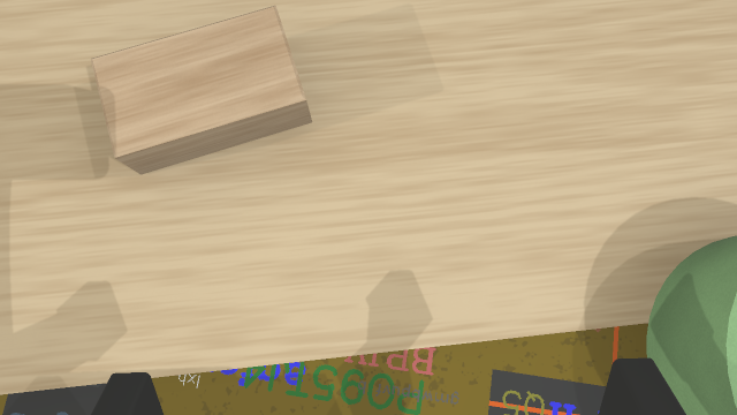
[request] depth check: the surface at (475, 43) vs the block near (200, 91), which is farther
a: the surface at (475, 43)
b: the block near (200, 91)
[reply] a
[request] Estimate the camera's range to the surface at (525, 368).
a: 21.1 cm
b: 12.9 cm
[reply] a
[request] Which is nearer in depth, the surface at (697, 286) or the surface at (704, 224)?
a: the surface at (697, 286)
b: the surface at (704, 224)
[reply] a
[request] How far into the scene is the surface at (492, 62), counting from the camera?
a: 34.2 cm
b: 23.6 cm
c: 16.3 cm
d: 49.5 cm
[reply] b
